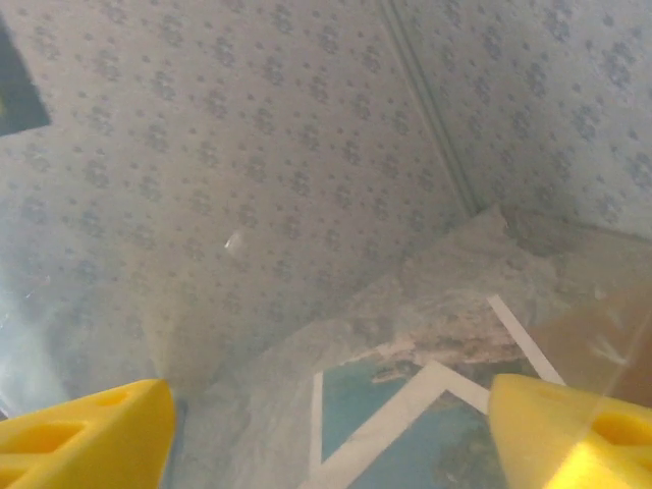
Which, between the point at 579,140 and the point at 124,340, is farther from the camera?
the point at 124,340

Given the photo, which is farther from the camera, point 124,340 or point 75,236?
point 124,340

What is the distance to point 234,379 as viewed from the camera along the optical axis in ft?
2.367

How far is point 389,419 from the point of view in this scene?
47.0 cm

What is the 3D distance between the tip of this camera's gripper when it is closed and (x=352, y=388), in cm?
48.4

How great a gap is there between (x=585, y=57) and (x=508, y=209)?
13.04 inches

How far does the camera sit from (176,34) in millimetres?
624

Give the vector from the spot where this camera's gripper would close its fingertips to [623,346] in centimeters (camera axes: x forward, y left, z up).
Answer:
(30.4, -29.9, -6.8)

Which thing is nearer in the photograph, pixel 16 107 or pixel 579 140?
pixel 16 107

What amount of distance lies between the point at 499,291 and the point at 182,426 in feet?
1.850

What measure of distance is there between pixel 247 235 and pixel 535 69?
52.9 cm

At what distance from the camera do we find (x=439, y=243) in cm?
76.5

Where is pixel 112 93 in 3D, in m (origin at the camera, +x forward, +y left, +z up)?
(0.611, 0.333, 0.235)

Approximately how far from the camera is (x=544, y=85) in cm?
52.5

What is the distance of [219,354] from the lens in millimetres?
794

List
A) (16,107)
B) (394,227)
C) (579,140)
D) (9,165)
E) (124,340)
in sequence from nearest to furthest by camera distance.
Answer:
(16,107) → (579,140) → (9,165) → (124,340) → (394,227)

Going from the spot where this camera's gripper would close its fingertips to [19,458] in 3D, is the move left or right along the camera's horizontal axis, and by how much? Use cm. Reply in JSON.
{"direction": "left", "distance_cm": 4.9}

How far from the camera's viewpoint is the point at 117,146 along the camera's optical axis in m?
0.633

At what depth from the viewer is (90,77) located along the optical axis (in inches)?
23.33

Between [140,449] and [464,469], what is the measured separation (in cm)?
38.2

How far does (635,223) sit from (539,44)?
0.869ft

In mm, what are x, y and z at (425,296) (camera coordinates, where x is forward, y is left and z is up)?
(643, -158, -84)

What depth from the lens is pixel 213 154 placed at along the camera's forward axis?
69.3 cm

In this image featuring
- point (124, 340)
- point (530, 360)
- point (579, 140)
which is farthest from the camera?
point (124, 340)

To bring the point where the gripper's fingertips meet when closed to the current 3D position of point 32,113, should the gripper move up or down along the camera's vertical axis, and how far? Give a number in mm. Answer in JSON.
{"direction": "up", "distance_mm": 114}

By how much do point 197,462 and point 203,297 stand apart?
0.282 meters

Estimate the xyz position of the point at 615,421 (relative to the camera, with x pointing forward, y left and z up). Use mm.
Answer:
(71, -52, -32)
